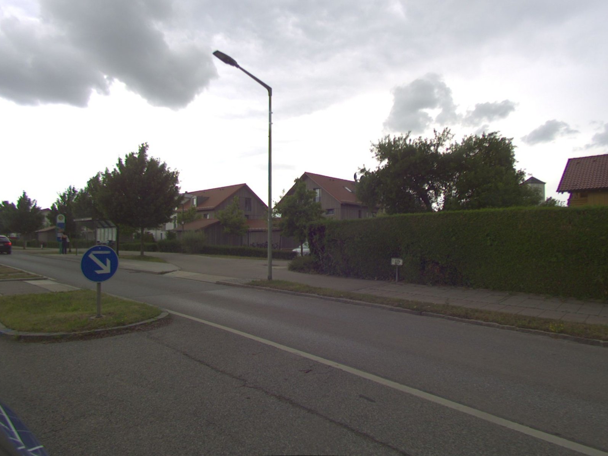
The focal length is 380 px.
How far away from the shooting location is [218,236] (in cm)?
3649

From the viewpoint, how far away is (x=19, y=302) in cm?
791

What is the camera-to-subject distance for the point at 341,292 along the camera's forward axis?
10.4 m

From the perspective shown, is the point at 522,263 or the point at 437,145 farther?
the point at 437,145

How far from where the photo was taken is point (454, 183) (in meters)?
16.2

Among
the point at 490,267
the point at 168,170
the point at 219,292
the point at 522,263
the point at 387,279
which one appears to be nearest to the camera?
the point at 522,263

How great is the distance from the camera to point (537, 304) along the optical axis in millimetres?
8672

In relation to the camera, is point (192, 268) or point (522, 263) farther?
point (192, 268)

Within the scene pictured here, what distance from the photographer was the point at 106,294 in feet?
34.0

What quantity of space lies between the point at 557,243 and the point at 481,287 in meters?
2.19

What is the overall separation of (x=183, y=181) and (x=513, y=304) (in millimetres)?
21781

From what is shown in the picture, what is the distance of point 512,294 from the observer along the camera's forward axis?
9.49m

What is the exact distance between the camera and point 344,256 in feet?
42.0

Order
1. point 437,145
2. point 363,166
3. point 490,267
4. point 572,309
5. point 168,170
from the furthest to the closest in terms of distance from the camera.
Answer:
1. point 168,170
2. point 363,166
3. point 437,145
4. point 490,267
5. point 572,309

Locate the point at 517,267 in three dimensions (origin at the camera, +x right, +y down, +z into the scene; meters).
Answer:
(5.18, 0.93, 9.19)

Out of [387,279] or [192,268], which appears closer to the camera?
[387,279]

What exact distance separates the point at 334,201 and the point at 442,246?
37.0 meters

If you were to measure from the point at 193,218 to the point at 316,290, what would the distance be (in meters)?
31.8

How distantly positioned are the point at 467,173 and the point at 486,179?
2.79ft

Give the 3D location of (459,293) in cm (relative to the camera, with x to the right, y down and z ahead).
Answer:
(409, 168, 992)

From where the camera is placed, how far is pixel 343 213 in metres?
47.1

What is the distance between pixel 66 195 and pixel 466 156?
120 feet

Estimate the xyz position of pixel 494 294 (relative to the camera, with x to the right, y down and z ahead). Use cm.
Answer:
(488, 165, 972)
